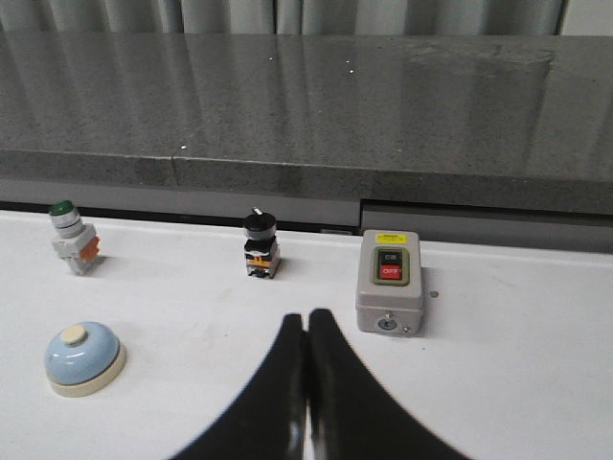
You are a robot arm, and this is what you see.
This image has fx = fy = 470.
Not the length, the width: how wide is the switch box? approx. 57mm
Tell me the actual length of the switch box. approx. 106mm
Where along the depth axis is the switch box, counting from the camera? approx. 415mm
